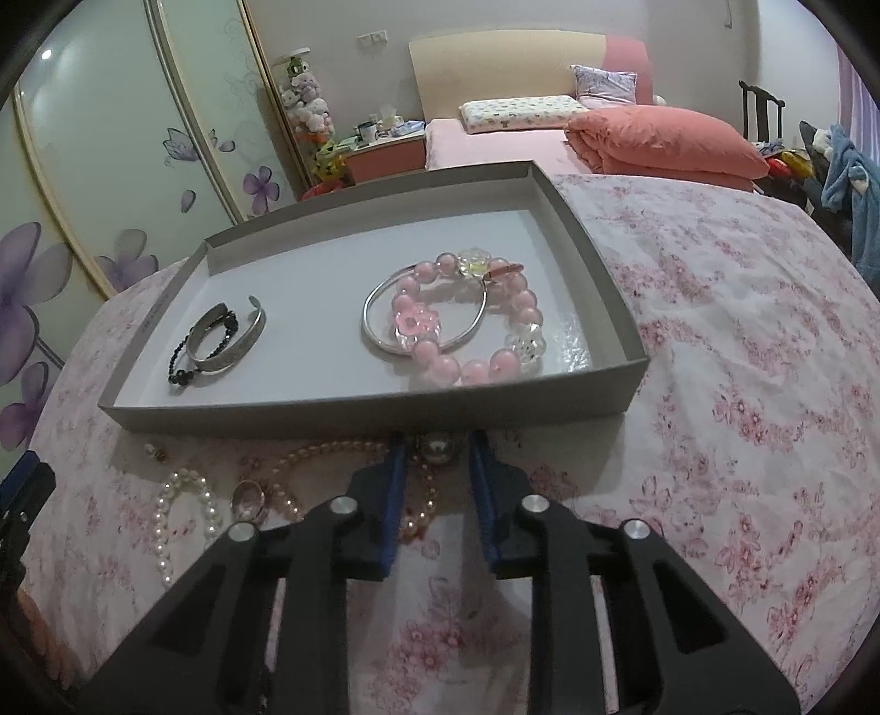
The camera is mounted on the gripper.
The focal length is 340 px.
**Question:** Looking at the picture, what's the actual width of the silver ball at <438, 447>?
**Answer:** 1.5 cm.

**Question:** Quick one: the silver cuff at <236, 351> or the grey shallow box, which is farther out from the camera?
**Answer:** The grey shallow box.

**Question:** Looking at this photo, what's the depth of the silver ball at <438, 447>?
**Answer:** 12.4 cm.

